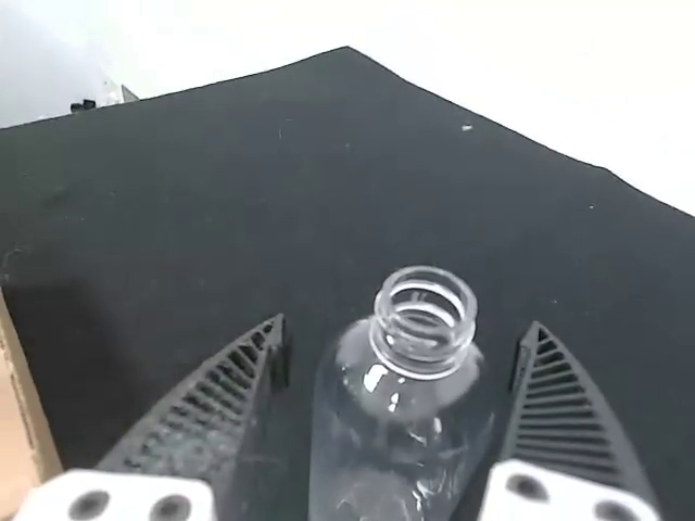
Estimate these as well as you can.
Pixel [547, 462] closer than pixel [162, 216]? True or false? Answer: True
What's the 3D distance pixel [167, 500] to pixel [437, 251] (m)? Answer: 0.249
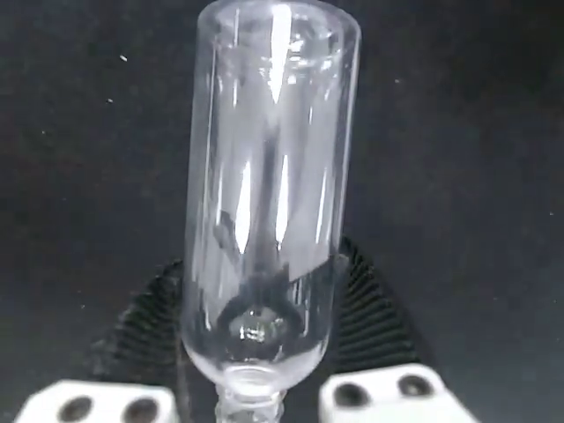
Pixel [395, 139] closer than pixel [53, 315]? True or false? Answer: True
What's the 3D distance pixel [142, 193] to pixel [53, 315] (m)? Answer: 0.069
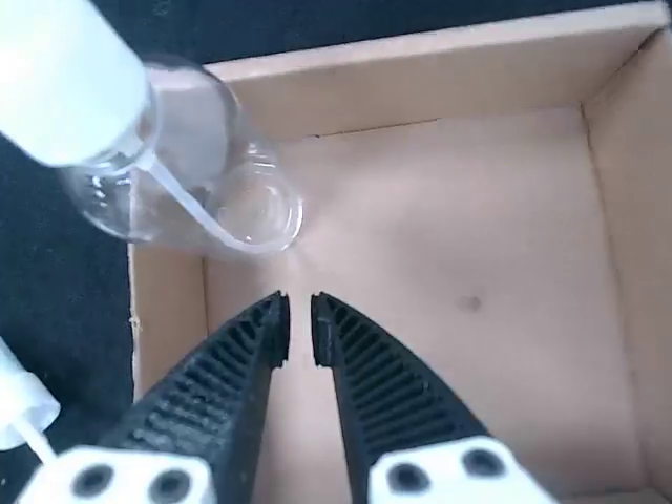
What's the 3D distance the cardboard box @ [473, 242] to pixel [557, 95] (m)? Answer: 0.060
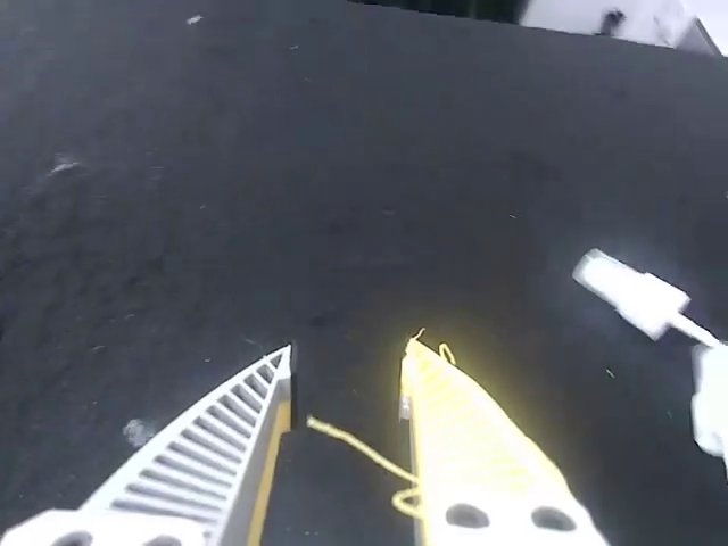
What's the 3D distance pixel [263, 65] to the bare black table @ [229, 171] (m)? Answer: 0.098
